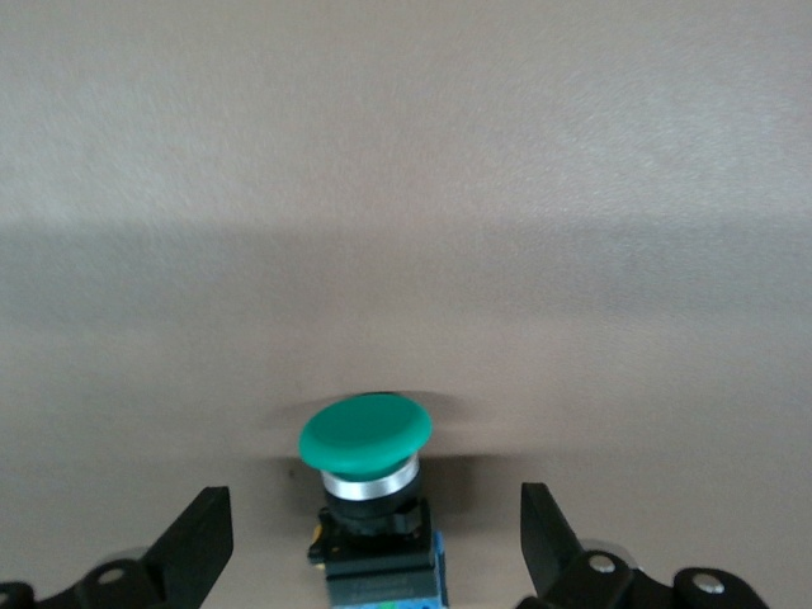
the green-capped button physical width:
3.7 centimeters.
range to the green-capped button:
13.7 centimeters.
